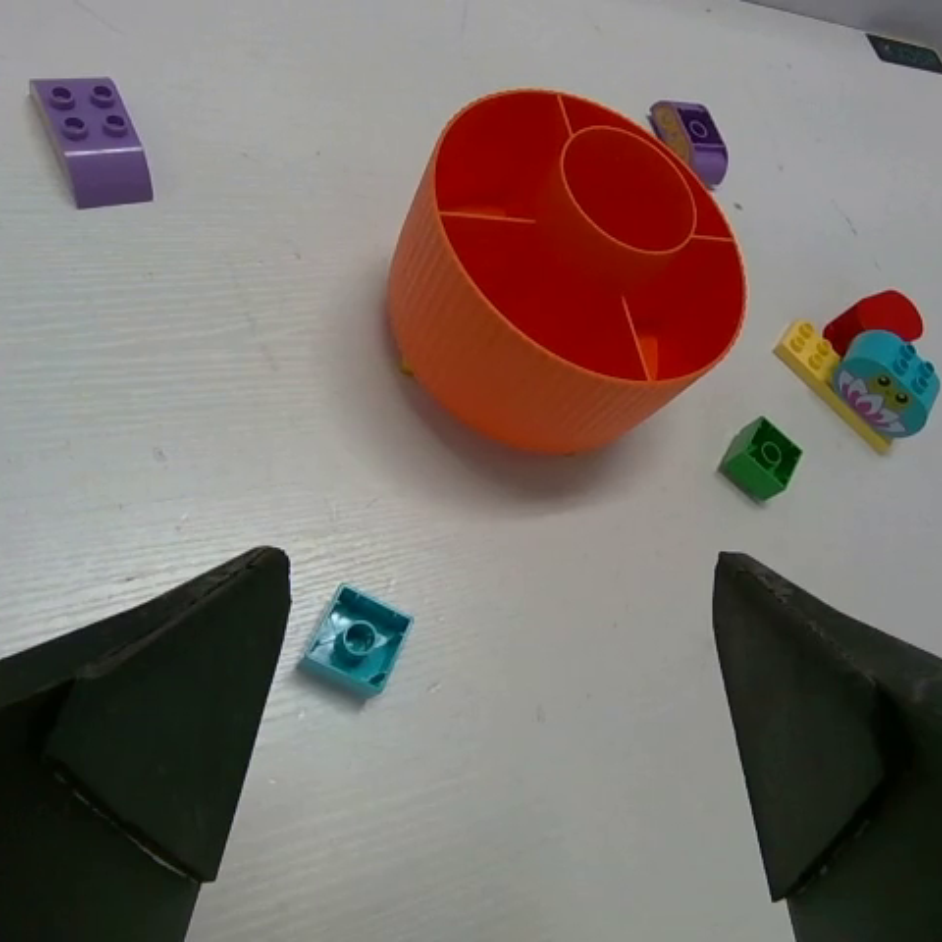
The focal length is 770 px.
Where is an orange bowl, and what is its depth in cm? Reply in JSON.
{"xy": [568, 289], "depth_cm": 31.2}
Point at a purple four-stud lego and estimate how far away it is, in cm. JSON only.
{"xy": [89, 126], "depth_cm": 32.5}
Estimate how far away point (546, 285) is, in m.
0.315
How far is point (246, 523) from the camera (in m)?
0.310
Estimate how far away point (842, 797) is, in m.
0.086
